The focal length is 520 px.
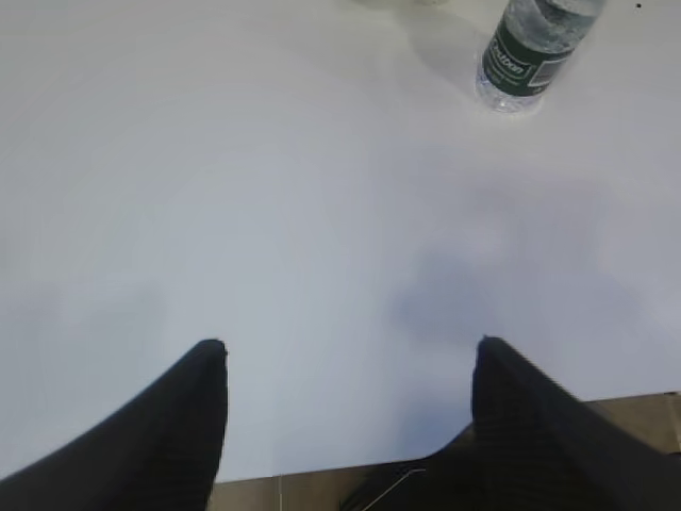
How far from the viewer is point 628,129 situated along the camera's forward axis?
43.3 centimetres

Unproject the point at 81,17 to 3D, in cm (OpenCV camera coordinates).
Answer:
(-21.6, -18.4, 44.1)

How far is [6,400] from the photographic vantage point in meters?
0.34

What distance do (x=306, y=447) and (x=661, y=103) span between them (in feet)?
1.30

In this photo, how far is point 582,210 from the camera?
1.338ft

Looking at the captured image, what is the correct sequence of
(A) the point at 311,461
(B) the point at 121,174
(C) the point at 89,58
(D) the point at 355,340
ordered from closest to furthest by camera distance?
1. (A) the point at 311,461
2. (D) the point at 355,340
3. (B) the point at 121,174
4. (C) the point at 89,58

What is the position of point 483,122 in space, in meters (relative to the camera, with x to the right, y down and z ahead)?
(0.116, -0.094, 0.428)

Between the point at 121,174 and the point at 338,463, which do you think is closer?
the point at 338,463

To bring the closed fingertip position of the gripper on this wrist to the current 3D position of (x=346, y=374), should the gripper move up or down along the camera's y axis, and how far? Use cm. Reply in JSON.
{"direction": "down", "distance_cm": 6.1}

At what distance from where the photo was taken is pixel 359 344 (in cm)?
36.5

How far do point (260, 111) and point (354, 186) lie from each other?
9.9 centimetres

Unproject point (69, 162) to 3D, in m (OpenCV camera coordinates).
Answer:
(-0.205, -0.058, 0.399)

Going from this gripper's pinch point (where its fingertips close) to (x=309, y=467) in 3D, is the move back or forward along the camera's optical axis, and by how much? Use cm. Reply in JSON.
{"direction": "forward", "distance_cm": 21.7}

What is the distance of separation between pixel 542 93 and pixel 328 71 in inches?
6.77

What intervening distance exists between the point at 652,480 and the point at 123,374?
34.4 cm

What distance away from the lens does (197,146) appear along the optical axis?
408mm

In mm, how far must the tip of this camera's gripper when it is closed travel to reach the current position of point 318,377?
245

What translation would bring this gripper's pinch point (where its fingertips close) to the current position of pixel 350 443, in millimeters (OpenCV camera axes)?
(4, 102, 224)

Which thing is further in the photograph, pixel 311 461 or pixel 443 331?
pixel 443 331

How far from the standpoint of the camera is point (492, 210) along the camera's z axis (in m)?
0.40

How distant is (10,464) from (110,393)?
7.1 centimetres

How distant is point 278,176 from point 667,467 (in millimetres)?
354

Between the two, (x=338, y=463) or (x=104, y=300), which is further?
(x=104, y=300)

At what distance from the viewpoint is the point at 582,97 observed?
0.44 meters

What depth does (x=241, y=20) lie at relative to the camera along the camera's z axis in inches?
17.63

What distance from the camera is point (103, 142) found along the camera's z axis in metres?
0.41

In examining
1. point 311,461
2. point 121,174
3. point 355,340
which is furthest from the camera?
point 121,174
